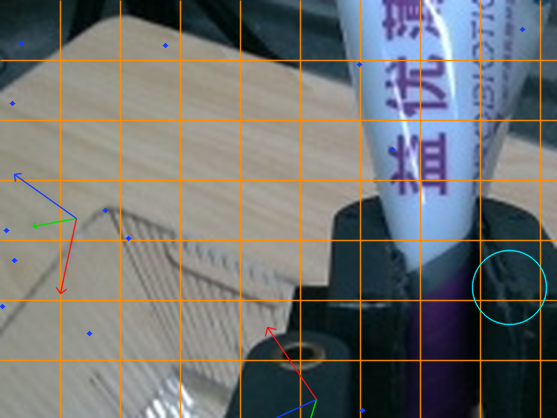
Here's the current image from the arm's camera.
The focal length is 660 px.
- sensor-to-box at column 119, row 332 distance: 297 mm
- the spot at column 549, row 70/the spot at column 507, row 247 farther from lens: The spot at column 549, row 70
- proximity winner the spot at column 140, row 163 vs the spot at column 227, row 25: The spot at column 140, row 163
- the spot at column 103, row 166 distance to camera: 463 mm
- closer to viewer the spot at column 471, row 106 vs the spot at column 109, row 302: The spot at column 471, row 106
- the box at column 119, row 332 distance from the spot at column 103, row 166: 191 mm
